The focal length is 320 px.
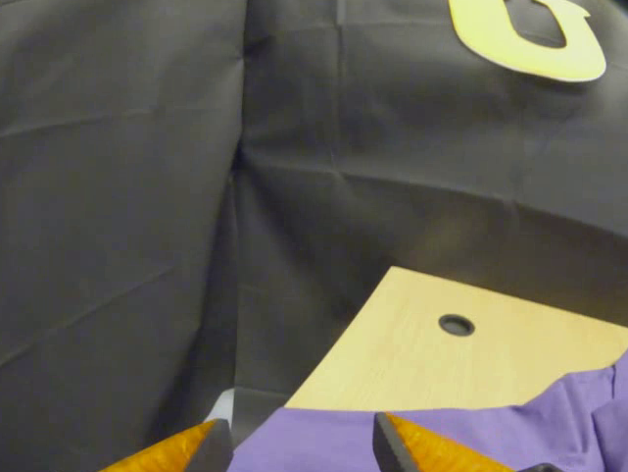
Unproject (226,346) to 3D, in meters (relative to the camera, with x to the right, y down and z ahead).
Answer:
(-0.221, 0.313, 0.722)

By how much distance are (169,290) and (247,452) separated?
1.491 ft

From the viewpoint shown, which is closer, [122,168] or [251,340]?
[122,168]

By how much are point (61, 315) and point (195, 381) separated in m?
0.38

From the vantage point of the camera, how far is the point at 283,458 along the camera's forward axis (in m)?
0.20

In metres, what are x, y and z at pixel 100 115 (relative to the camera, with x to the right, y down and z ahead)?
(-0.373, -0.266, 0.431)

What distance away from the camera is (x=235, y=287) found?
2.424ft

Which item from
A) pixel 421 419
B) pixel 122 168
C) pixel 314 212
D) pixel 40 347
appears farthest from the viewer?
pixel 314 212

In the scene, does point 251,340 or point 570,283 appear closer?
point 570,283

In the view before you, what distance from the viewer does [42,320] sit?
35.7cm

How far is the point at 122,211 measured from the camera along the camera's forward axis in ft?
1.63

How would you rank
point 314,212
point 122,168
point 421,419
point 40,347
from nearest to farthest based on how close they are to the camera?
point 421,419 < point 40,347 < point 122,168 < point 314,212

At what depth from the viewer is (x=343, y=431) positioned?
236mm

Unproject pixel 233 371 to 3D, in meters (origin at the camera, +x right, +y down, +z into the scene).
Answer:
(-0.219, 0.412, 0.755)

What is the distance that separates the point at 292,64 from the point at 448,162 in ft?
1.38

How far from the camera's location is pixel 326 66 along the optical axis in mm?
599

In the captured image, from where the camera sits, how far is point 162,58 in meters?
0.50

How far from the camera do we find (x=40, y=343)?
0.34 meters

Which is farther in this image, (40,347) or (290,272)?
(290,272)

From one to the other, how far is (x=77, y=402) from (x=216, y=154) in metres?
0.64

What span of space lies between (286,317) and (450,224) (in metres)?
0.46

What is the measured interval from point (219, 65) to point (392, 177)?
1.633 ft

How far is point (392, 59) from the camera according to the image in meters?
0.53
